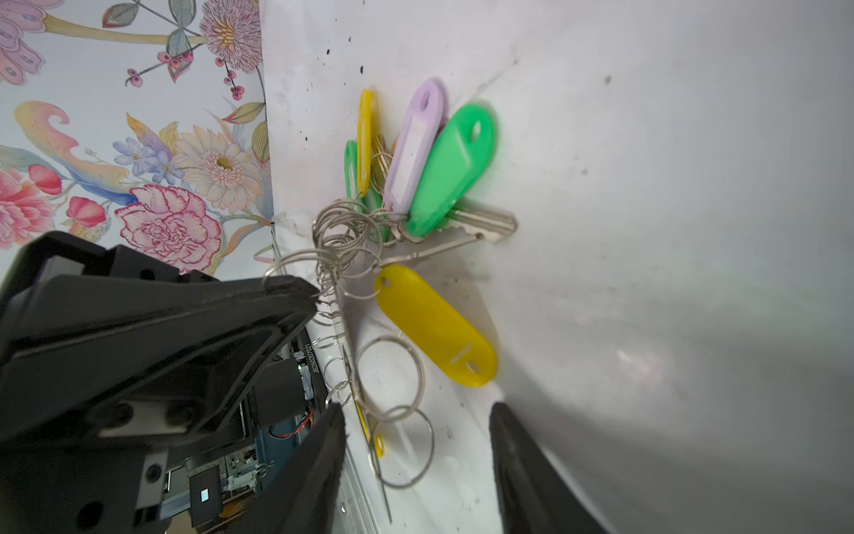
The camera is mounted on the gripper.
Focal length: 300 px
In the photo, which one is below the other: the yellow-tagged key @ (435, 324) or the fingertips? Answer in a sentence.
In the photo, the fingertips are below the yellow-tagged key @ (435, 324).
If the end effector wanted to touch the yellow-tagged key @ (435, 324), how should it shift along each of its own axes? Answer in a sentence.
The fingertips need to go 0.8 centimeters to the right, 2.2 centimeters up and 1.8 centimeters forward.
